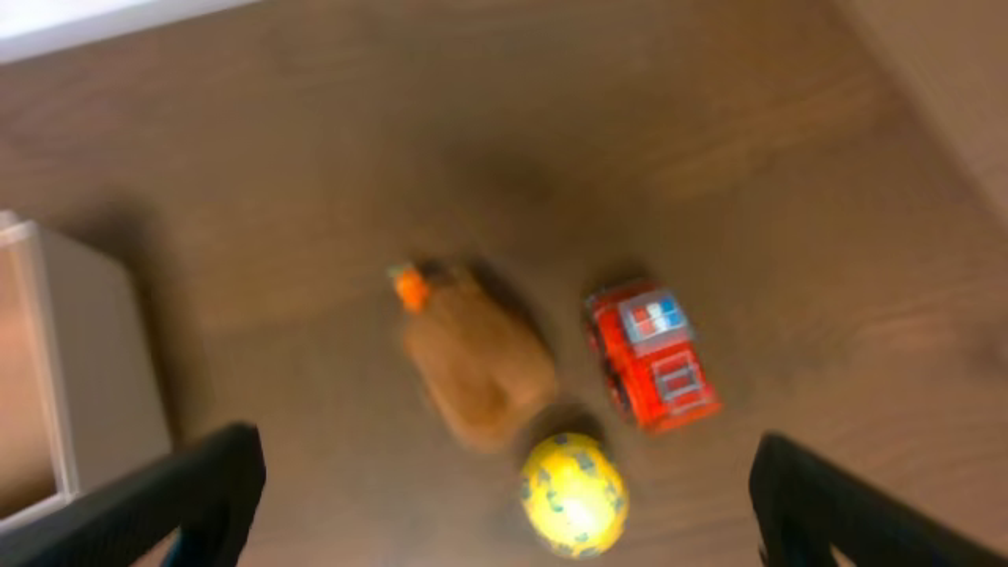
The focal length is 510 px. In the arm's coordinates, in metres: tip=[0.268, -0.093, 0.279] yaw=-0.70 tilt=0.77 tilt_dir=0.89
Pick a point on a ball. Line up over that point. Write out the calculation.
Ball: pixel (572, 482)
Going straight down, the gripper lands at: (508, 463)
Gap right in the image ~ 0.039 m
Gap up in the image ~ -0.010 m
Image right, in the arm's axes = (cos(yaw), sin(yaw)) = (cos(-0.70), sin(-0.70)) = (0.765, -0.644)
Image up, in the arm's axes = (-sin(yaw), cos(yaw)) = (0.644, 0.765)
Move = gap right * image right + gap up * image up = 0.039 * (0.765, -0.644) + (-0.010) * (0.644, 0.765) = (0.023, -0.033) m
New position = tip + move = (0.268, -0.093) + (0.023, -0.033) = (0.291, -0.126) m
Length of the move = sqrt(0.023**2 + (-0.033)**2) = 0.040 m
Already lined up (within 0.02 m)? 0.040 >= 0.02, so no
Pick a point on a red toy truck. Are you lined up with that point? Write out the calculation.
Red toy truck: pixel (638, 325)
Going straight down, the gripper lands at: (508, 463)
Gap right in the image ~ 0.085 m
Gap up in the image ~ 0.086 m
Image right, in the arm's axes = (cos(yaw), sin(yaw)) = (cos(-0.70), sin(-0.70)) = (0.765, -0.644)
Image up, in the arm's axes = (-sin(yaw), cos(yaw)) = (0.644, 0.765)
Move = gap right * image right + gap up * image up = 0.085 * (0.765, -0.644) + 0.086 * (0.644, 0.765) = (0.120, 0.011) m
New position = tip + move = (0.268, -0.093) + (0.120, 0.011) = (0.388, -0.082) m
Length of the move = sqrt(0.120**2 + 0.011**2) = 0.121 m
Lined up (within 0.02 m)? 0.121 >= 0.02, so no
